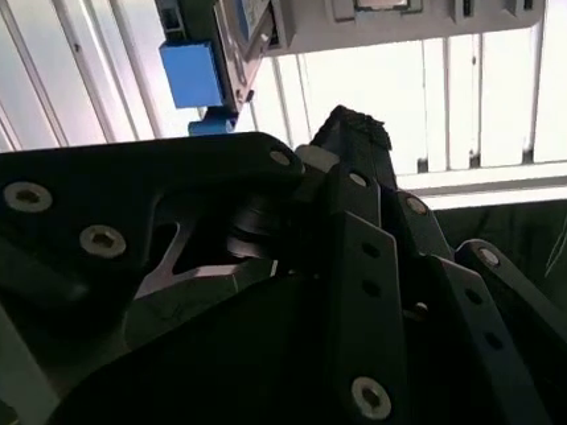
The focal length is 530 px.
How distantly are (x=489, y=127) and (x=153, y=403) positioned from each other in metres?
0.37

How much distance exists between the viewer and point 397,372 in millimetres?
70

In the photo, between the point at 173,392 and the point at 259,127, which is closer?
the point at 173,392

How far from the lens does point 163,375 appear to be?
67mm

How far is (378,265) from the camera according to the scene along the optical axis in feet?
0.30

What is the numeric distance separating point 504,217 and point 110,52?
4.156 feet

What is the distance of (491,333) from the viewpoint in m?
0.09

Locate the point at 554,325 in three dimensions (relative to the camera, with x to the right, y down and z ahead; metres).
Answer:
(0.053, 0.022, 0.101)

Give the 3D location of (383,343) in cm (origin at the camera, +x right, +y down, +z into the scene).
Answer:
(1.4, 1.8, 7.4)

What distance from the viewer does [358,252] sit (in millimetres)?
91

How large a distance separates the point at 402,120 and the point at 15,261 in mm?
343

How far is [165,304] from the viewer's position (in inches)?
3.44

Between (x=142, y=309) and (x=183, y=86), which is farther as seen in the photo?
(x=183, y=86)

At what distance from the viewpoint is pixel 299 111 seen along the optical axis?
1.268 feet

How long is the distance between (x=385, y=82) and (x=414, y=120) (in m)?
0.04

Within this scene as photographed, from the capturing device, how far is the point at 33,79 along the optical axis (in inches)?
15.57

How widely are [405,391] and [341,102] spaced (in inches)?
12.91

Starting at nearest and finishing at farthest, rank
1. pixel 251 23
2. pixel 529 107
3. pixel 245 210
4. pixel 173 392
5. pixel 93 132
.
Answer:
pixel 173 392 < pixel 245 210 < pixel 251 23 < pixel 529 107 < pixel 93 132

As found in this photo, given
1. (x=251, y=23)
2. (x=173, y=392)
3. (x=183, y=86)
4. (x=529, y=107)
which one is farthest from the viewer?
(x=529, y=107)

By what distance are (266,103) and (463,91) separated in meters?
0.14

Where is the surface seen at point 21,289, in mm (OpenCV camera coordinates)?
(-34, 10, 71)

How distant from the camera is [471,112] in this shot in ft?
1.22
